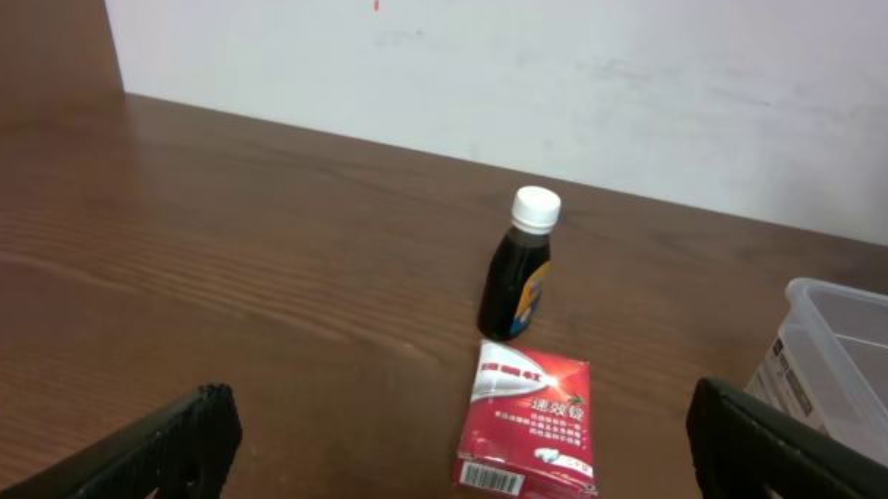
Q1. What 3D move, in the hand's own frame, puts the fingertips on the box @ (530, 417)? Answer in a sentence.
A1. The TCP reaches the box @ (530, 417) after a tool-frame translation of 1.6 inches to the right, 5.0 inches down and 4.5 inches forward.

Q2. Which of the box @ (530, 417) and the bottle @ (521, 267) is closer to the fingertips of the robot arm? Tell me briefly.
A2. Should be the box.

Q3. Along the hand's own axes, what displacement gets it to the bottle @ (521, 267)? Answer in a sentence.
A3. Move 1.8 inches to the right, 3.4 inches down and 8.2 inches forward.

